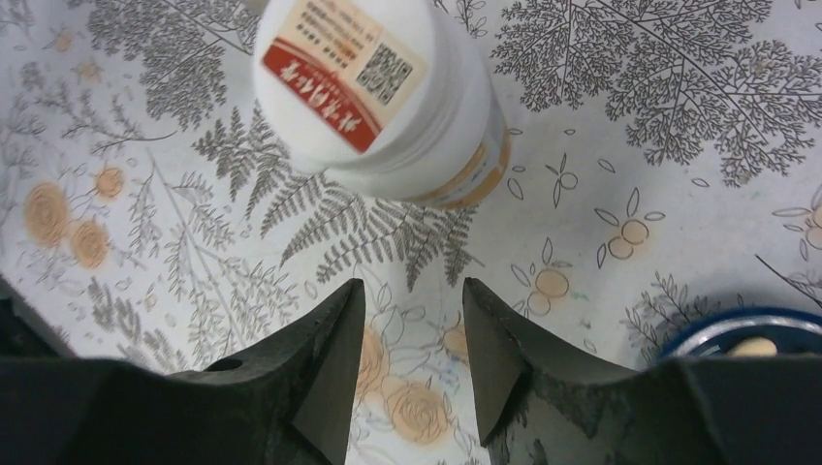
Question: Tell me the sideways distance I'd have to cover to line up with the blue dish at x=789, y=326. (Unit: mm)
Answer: right: 120 mm

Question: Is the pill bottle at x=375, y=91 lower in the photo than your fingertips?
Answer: no

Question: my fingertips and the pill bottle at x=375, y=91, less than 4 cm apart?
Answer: no

